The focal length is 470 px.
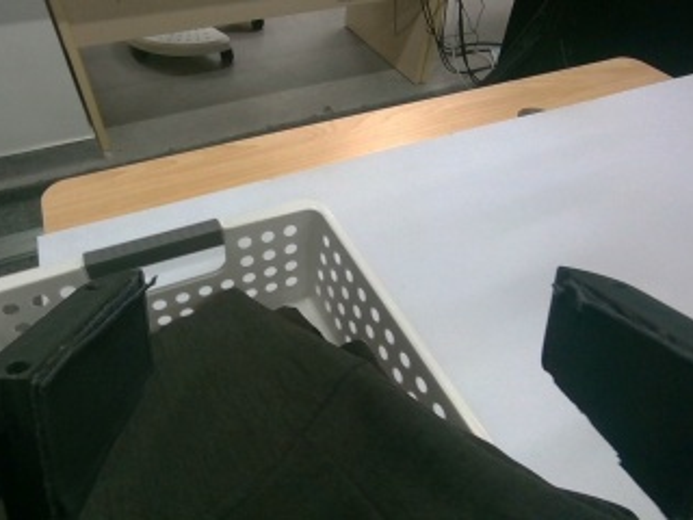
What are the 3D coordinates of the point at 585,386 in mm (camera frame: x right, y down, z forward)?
(42, 23, 87)

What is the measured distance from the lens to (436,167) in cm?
46.7

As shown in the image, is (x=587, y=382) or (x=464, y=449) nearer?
(x=587, y=382)

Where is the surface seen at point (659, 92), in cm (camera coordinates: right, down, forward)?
(38.0, -20.5, 60.4)

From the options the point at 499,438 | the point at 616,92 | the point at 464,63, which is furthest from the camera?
the point at 464,63

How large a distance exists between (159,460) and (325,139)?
1.284 ft

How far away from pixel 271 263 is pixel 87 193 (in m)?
0.242

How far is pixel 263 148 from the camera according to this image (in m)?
0.499

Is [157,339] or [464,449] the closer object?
[464,449]

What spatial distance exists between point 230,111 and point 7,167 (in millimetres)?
719

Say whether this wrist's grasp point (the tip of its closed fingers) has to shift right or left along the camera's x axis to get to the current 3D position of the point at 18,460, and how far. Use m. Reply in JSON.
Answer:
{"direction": "left", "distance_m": 0.042}

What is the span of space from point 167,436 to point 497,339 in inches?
9.06

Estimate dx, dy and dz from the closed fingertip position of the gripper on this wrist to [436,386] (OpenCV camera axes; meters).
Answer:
(0.041, 0.051, 0.107)

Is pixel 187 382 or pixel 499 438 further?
pixel 499 438

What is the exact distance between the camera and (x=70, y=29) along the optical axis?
1.153 m

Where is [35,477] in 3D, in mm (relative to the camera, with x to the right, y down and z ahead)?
(-40, 28, 57)

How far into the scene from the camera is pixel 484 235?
41.0 cm

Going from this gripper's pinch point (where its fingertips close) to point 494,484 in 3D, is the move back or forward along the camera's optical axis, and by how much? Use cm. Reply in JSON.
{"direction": "forward", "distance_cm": 5.7}

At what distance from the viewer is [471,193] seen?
1.459 feet

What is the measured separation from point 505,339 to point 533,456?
81 mm

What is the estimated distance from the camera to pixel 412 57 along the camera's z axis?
178.1 cm

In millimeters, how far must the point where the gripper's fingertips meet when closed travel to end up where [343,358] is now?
122

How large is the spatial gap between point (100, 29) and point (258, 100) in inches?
23.50

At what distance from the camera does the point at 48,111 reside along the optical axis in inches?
49.30

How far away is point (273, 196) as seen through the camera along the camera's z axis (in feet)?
1.378

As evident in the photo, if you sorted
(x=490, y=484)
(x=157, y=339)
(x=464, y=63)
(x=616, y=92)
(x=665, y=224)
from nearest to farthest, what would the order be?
(x=490, y=484) < (x=157, y=339) < (x=665, y=224) < (x=616, y=92) < (x=464, y=63)

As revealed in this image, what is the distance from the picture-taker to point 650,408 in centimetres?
7.4
